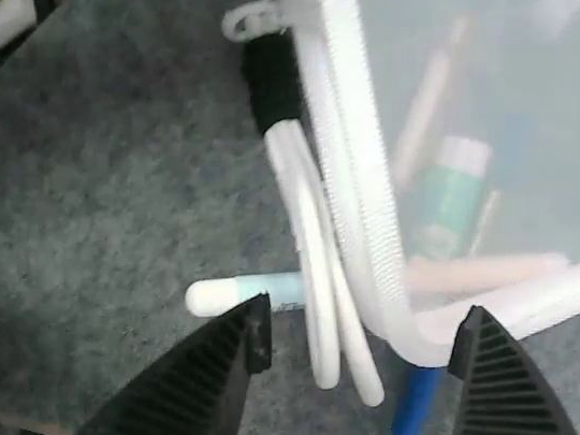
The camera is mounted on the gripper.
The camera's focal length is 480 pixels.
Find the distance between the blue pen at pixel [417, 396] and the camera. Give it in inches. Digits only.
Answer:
7.5
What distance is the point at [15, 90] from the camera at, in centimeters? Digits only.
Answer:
16.7
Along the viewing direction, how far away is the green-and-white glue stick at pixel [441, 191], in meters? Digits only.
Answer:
0.192
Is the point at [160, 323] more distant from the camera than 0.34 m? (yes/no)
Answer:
no
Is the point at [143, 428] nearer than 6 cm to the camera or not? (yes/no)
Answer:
no
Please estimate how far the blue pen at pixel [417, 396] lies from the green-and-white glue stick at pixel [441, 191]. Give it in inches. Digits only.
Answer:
3.3
